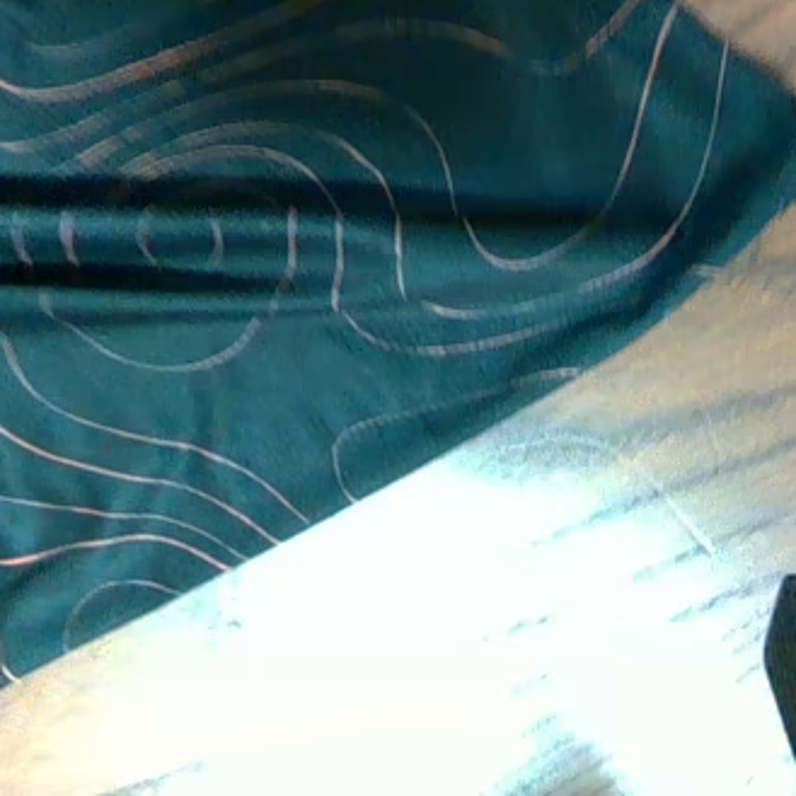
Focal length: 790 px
| Cam view up-or-down from the gripper axis for the fabric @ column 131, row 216 | Up. |
| required lateral move for the fabric | Left. |
| the fabric along-axis offset from the gripper tips | 13 cm. |
